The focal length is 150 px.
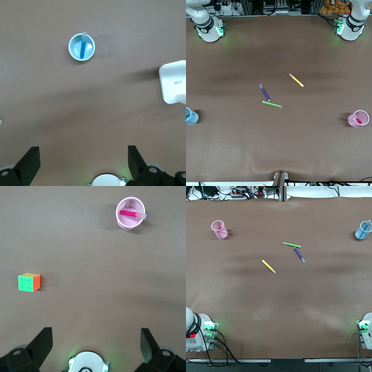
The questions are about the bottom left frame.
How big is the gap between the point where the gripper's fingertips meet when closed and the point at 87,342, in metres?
0.579

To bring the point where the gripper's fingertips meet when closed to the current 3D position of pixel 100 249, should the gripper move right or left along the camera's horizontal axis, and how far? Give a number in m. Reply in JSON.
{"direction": "right", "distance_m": 0.028}

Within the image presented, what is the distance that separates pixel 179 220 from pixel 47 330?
58.7 centimetres

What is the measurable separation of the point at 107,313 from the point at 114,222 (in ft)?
1.224

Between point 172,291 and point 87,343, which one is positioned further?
point 87,343

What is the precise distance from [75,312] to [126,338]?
0.254 metres

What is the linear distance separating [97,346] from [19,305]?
1.321ft

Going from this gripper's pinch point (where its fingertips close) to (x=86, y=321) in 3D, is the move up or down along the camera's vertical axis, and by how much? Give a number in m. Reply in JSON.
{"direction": "down", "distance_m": 0.127}

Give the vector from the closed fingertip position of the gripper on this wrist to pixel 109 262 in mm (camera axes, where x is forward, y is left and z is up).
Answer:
(434, -64, 128)

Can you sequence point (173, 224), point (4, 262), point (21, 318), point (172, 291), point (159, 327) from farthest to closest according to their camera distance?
1. point (21, 318)
2. point (4, 262)
3. point (159, 327)
4. point (172, 291)
5. point (173, 224)

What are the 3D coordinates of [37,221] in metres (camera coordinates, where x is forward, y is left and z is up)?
(0.606, 0.214, 0.226)

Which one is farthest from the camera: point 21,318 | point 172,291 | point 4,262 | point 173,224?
point 21,318

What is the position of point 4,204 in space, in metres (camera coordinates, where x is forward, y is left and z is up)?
(0.612, 0.339, 0.287)

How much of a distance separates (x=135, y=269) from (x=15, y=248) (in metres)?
0.497

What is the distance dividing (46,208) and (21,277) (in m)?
0.284

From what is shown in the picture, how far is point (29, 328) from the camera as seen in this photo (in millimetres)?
722

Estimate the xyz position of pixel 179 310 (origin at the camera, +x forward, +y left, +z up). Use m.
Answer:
(0.596, -0.361, -0.134)

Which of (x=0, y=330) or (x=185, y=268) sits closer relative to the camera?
(x=185, y=268)

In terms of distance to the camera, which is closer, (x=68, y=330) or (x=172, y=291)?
(x=172, y=291)

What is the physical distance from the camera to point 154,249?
22.07 inches

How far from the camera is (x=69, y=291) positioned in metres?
0.651

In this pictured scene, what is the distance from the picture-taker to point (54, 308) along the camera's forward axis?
679 mm

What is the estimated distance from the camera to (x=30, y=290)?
2.025 feet

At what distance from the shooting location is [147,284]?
0.593 m

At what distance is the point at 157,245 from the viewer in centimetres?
55.6

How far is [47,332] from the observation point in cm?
14.3

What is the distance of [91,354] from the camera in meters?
0.692
